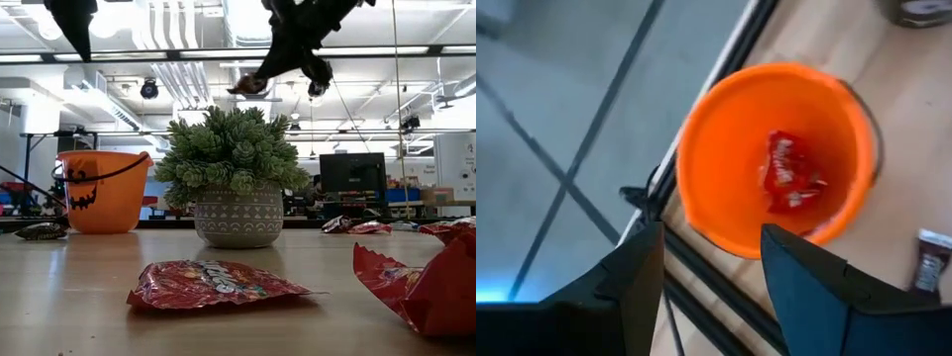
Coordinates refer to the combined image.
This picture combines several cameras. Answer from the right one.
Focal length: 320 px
Prompt: Am I, at my fingertips, closer than 70 cm to the orange bucket located at (776, 158)? Return a boolean.
Response: True

Prompt: Would the gripper have to move left or right to meet the red candy located at (790, 173)?
Response: right

Prompt: What's the camera's distance to the red candy located at (790, 173) in centimeters? Just the number.
Response: 35.0

